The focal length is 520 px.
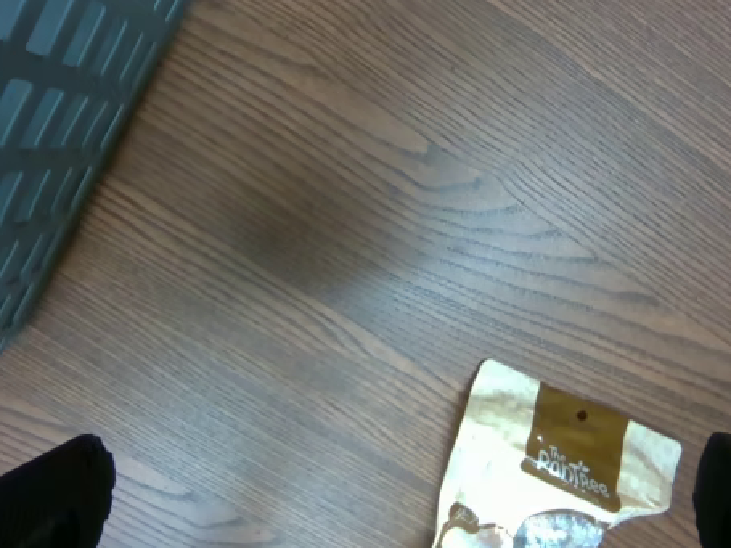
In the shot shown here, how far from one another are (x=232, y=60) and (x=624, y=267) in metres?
0.281

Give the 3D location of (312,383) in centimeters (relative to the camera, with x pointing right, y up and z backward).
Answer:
(-3.5, -7.3, -35.2)

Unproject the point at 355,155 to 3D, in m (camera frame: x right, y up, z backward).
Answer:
(-0.005, 0.074, -0.327)

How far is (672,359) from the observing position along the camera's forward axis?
0.348m

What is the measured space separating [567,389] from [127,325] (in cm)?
29.7

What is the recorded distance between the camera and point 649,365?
0.349 metres

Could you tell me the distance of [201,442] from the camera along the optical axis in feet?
1.178

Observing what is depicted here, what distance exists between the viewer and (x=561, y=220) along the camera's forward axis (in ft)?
1.091

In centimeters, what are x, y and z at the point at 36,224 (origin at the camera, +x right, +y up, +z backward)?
(-16.4, 2.5, -26.7)

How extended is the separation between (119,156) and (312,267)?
0.443 ft

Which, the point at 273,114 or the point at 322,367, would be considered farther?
the point at 322,367

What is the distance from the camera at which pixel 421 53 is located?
1.039 ft

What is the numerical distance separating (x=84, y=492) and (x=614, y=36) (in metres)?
0.353

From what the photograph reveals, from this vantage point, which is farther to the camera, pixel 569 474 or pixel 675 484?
pixel 675 484

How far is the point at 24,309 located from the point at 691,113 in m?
0.430

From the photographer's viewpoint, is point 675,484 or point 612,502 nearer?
point 612,502

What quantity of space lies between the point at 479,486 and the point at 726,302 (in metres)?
0.210

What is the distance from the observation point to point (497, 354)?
347 mm

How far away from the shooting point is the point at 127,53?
0.855ft

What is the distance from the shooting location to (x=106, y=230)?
335mm

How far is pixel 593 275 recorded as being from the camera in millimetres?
339
